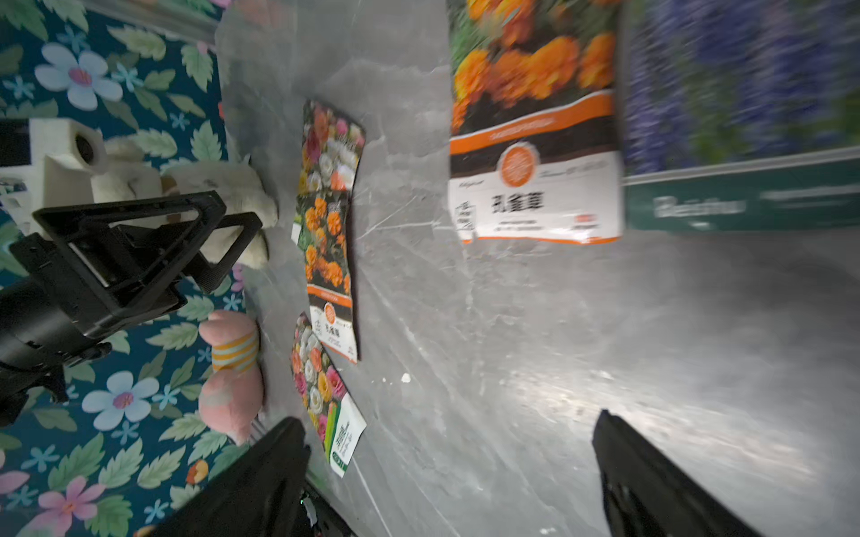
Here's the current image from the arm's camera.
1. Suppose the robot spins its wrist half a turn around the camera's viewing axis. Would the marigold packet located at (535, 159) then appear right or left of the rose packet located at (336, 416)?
Left
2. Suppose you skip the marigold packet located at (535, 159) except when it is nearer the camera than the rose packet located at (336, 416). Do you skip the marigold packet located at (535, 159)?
No
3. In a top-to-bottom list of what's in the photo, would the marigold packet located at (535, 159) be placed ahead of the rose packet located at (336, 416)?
Yes
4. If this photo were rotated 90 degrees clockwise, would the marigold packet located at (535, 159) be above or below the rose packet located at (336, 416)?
Below
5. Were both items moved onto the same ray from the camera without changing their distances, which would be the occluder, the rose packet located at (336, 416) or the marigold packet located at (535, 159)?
The marigold packet
